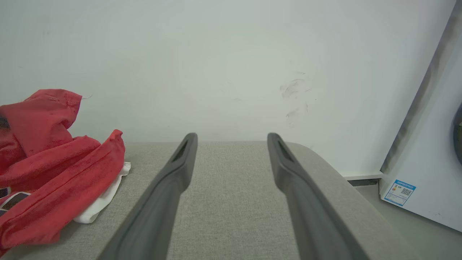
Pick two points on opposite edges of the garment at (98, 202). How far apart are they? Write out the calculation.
True size ≈ 11.0 cm
Edge pixels: (81, 222), (130, 167)
Size in pixels = √((130 - 81)² + (222 - 167)²) = 74 px
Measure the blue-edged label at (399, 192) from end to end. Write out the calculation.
True size ≈ 7.6 cm
Edge pixels: (391, 187), (408, 198)
Size in pixels = √((408 - 391)² + (198 - 187)²) = 20 px
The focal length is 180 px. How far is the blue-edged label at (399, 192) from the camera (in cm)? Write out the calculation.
Depth = focal length · true size / size in pixels = 180 · 7.6 / 20 = 68.4 cm
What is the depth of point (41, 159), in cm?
19.4
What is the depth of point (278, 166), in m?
0.085
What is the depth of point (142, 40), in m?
0.493
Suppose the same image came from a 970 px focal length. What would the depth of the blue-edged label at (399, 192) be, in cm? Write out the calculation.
Depth = focal length · true size / size in pixels = 970 · 7.6 / 20 = 368.6 cm
